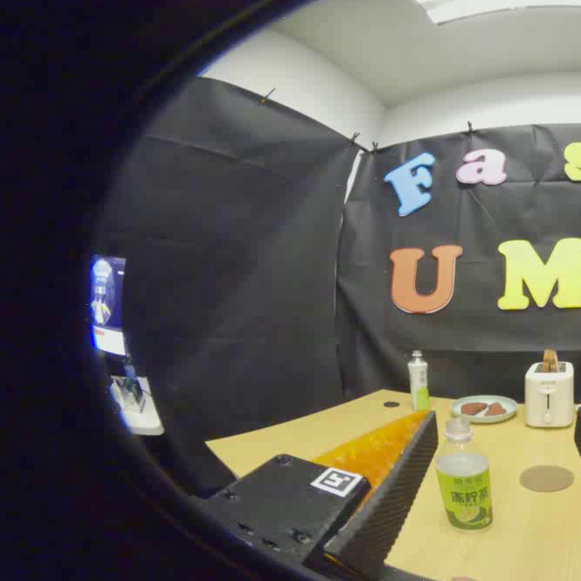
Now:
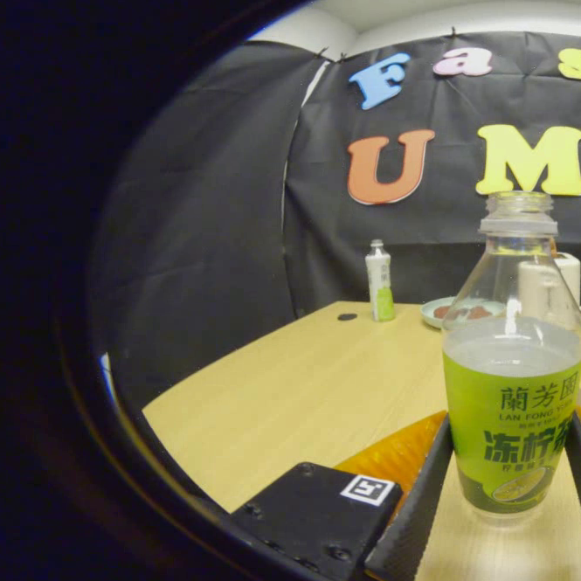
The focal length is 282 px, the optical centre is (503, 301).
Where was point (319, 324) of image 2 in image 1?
[367, 407]
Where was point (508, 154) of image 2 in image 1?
[523, 270]
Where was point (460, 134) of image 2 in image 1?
[484, 249]
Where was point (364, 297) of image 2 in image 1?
[406, 390]
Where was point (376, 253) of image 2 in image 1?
[416, 361]
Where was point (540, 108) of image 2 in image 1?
[550, 219]
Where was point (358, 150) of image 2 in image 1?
[398, 260]
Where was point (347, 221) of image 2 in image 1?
[391, 324]
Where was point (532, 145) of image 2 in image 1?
[544, 260]
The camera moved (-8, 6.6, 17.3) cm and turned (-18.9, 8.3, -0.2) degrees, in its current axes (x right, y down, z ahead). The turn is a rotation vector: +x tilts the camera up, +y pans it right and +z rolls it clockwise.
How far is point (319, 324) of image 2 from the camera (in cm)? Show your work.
Same point in image 1: (367, 407)
Lens distortion: too large to triangulate
Depth ≈ 57.1 cm
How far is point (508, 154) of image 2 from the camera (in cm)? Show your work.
Same point in image 1: (523, 270)
Lens distortion: too large to triangulate
Depth ≈ 75.3 cm
